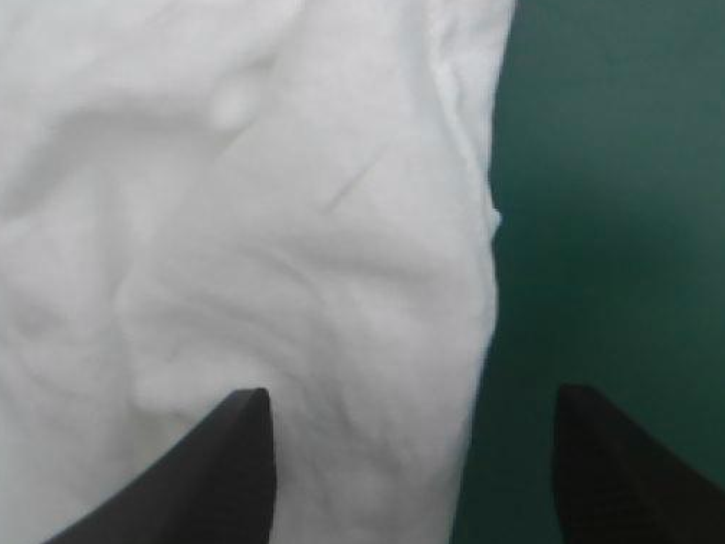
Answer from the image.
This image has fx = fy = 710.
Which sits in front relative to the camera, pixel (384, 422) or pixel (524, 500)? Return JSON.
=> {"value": "pixel (384, 422)"}
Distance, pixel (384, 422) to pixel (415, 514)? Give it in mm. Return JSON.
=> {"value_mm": 21}
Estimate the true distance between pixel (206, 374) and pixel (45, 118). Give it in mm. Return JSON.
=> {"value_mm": 54}
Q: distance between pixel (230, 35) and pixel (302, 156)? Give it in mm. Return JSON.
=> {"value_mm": 24}
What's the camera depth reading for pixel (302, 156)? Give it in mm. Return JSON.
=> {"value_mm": 122}
